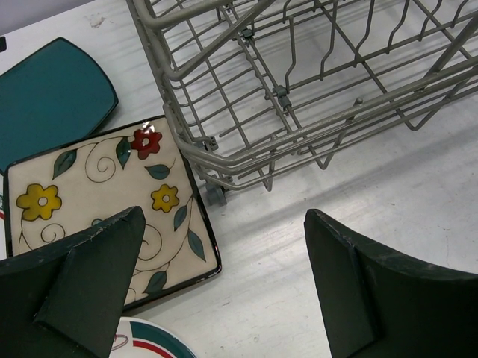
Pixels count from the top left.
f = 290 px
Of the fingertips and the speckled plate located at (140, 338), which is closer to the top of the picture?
the fingertips
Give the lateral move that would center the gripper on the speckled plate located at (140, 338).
9 centimeters left
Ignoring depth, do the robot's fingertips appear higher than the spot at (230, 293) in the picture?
yes
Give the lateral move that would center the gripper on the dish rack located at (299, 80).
9 centimeters right
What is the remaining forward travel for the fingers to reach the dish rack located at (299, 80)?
26 centimeters
